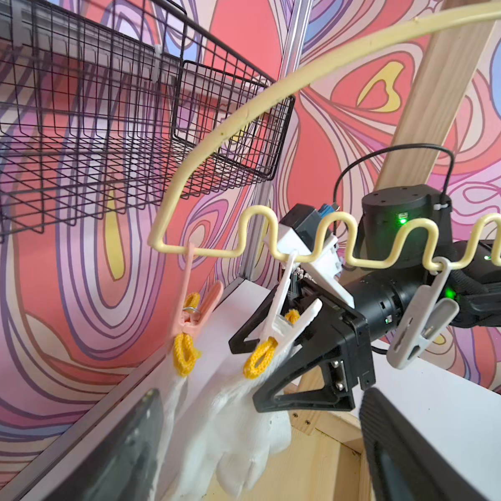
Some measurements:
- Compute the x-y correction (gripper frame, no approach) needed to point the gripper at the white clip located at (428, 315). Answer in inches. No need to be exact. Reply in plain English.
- Move 5 inches to the right and 2 inches down.
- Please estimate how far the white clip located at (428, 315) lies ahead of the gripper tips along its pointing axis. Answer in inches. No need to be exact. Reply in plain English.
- About 4 inches, forward only.
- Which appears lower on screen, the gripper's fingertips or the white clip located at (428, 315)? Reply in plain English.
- The gripper's fingertips are lower in the photo.
